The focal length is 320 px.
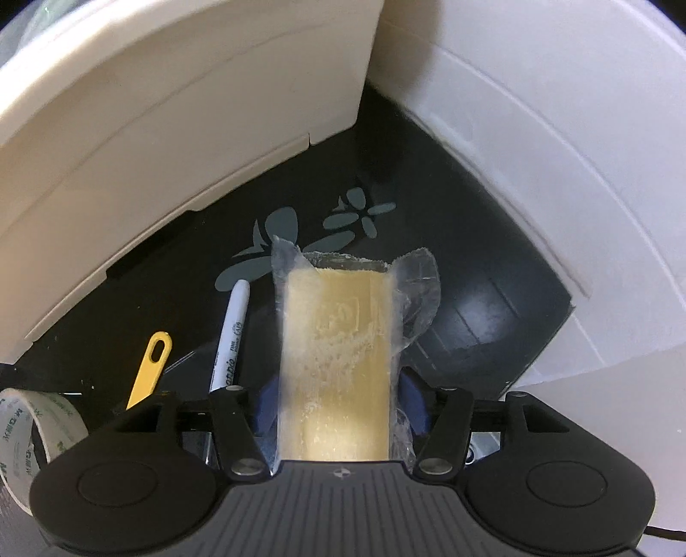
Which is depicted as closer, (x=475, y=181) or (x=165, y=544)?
(x=165, y=544)

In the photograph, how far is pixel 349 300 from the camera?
0.419 feet

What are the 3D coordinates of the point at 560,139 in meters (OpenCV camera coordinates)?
(0.119, -0.088, 0.130)

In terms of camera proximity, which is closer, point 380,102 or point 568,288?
point 568,288

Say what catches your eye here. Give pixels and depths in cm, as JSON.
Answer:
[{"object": "marker", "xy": [232, 339], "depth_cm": 15.9}, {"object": "wrapped soap bar", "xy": [339, 343], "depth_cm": 12.3}]

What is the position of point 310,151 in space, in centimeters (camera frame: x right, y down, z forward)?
(-2.2, -10.1, 20.2)

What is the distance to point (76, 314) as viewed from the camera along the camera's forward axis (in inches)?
6.39

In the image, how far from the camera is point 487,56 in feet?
0.424

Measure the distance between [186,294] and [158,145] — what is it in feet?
0.293

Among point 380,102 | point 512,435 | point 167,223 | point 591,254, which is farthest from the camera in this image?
point 380,102

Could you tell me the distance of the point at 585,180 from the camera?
0.130 meters

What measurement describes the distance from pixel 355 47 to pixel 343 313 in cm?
17.2

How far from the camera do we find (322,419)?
116 mm

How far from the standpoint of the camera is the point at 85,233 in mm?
148

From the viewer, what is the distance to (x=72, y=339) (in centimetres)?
15.7

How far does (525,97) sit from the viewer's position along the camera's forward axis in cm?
13.0

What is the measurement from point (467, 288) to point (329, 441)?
11.6 centimetres

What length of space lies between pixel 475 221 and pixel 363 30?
14.5cm
